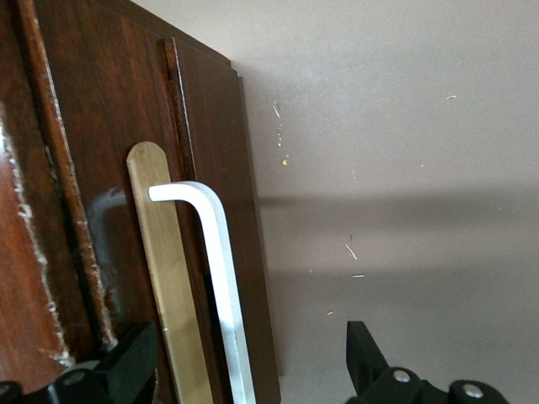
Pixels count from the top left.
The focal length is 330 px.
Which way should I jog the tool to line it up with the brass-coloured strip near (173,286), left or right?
Left
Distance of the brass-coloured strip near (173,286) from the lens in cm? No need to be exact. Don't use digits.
Sixteen centimetres
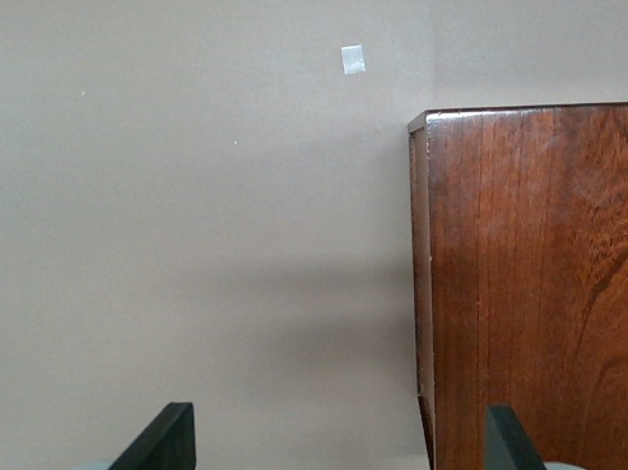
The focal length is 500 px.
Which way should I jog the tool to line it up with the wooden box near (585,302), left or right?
Right
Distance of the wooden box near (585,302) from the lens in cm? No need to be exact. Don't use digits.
Thirty-nine centimetres
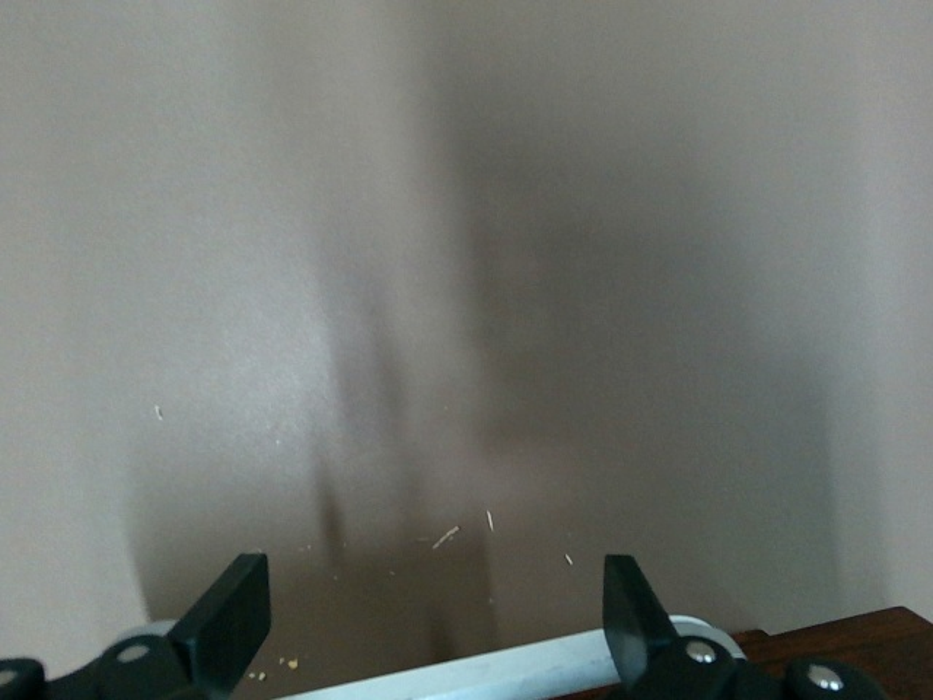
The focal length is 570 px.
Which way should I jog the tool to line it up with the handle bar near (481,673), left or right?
Right
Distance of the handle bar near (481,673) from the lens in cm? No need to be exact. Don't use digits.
Sixteen centimetres
